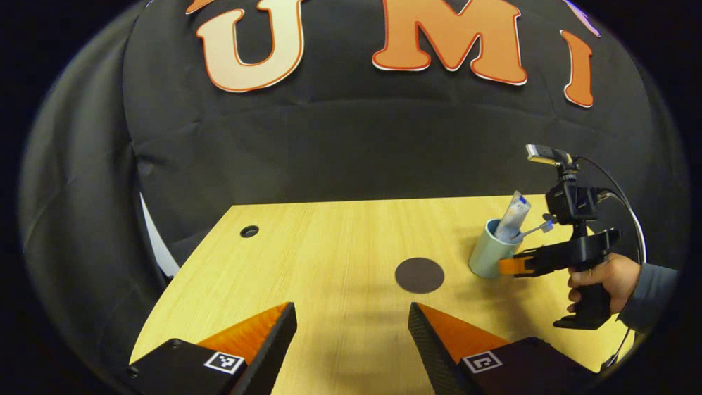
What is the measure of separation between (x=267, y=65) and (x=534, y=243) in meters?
0.861

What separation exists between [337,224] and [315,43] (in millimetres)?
529

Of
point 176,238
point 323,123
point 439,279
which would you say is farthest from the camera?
point 176,238

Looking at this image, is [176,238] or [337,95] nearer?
[337,95]

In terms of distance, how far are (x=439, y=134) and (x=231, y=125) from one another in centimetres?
57.4

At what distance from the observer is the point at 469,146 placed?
53.8 centimetres

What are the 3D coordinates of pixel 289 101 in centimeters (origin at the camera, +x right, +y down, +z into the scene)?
(-15.7, -28.0, 51.1)

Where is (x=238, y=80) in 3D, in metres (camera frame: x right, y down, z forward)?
(-0.299, -0.359, 0.472)

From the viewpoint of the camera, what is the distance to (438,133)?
527mm

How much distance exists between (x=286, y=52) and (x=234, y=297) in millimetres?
642

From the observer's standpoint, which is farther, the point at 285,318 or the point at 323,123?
the point at 323,123

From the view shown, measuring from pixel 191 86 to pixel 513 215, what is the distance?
891 mm

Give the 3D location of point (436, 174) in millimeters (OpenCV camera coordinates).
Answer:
(240, -76, 603)

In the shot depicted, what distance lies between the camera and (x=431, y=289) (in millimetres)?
372

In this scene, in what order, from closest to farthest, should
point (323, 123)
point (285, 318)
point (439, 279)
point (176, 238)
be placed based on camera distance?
point (285, 318)
point (439, 279)
point (323, 123)
point (176, 238)

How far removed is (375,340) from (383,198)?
1.489 ft

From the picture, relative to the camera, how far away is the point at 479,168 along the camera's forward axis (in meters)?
0.576

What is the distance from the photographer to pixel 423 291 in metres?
0.373

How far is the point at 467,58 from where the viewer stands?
0.387 metres

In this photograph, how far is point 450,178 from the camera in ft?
1.992

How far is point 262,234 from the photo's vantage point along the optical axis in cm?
56.2

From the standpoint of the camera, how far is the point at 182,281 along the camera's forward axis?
0.397 meters

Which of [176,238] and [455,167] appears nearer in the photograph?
[455,167]
